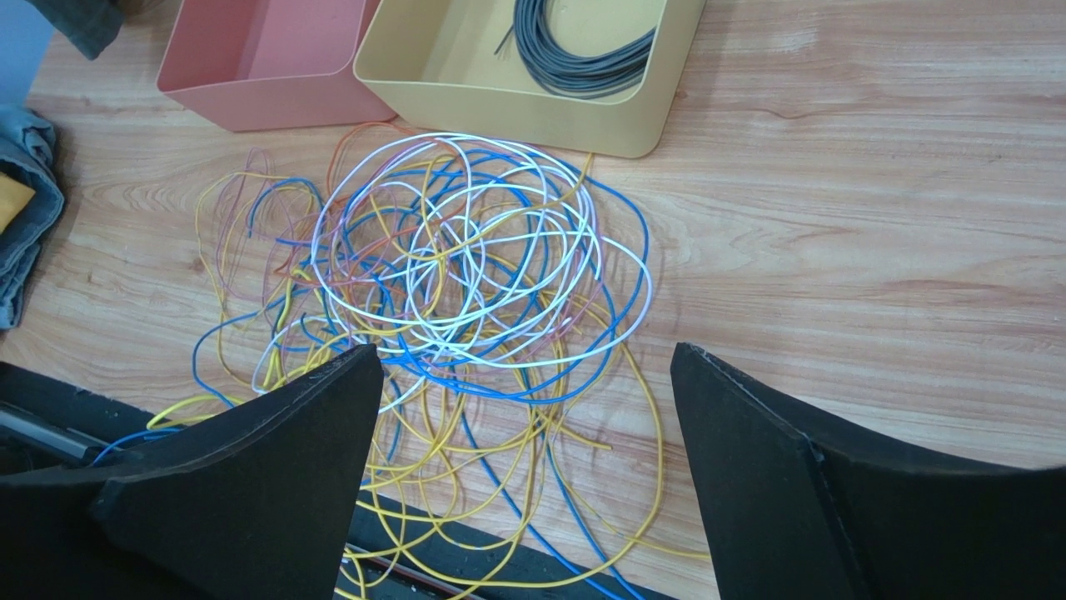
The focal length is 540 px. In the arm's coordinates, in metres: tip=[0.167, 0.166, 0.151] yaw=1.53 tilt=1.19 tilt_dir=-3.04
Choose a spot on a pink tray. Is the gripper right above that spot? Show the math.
Pink tray: at (261, 52)
Going straight down, the gripper lands at: (621, 402)
Error right in the picture: about -0.287 m
Error up in the picture: about 0.299 m
Picture right, in the arm's axes = (cos(yaw), sin(yaw)) = (cos(1.53), sin(1.53)) = (0.041, 0.999)
Picture up, in the arm's axes = (-sin(yaw), cos(yaw)) = (-0.999, 0.041)
Move = error right * picture right + error up * picture up = -0.287 * (0.041, 0.999) + 0.299 * (-0.999, 0.041) = (-0.310, -0.274) m
Target = tip + move = (0.167, 0.166) + (-0.310, -0.274) = (-0.143, -0.108) m
Distance to move = sqrt((-0.310)^2 + (-0.274)^2) = 0.414 m
Lined up (within 0.02 m)? 0.414 >= 0.02, so no
